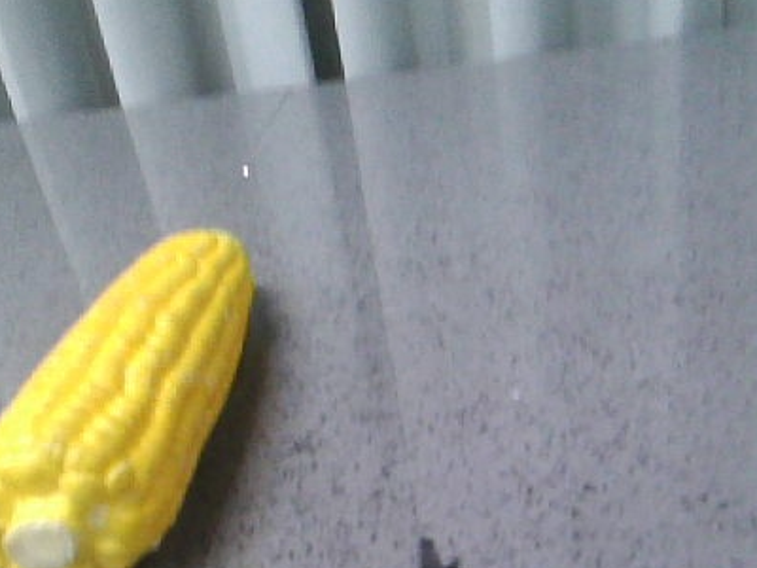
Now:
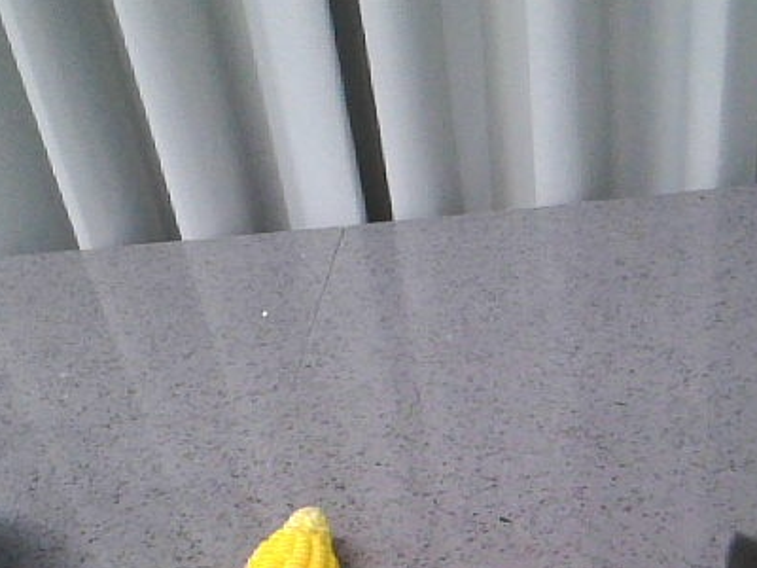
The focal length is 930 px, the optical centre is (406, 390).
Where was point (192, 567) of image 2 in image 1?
hidden
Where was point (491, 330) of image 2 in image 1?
[440, 140]
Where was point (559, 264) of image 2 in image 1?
[515, 94]
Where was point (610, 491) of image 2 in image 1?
[560, 233]
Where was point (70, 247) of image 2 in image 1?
[6, 116]
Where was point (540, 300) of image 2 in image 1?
[494, 117]
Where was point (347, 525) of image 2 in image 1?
[271, 277]
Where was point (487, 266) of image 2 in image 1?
[440, 101]
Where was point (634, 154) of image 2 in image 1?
[596, 8]
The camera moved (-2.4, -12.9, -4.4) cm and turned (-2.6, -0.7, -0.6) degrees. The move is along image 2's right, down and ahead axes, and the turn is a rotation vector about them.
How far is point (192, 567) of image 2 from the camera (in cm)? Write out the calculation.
Same point in image 1: hidden, so can't triangulate
Depth by eye ≈ 42.5 cm
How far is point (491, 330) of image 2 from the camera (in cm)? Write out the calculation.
Same point in image 1: (440, 140)
Lens distortion: small
Corrected for the turn = (440, 140) rotated by (2.6, 0.7, 0.6) degrees = (455, 94)
Shift in y = 94 - 330 = -236 px
Pixels from centre = 94 - 390 = -296 px
Depth = (focal length · move down - pixels from centre · move ahead) / shift = (930 · (-12.9) - (-296) · (-4.4)) / (-236) = (-11997 - 1302.4) / (-236) = -13299.4 / (-236) = 56.4 cm
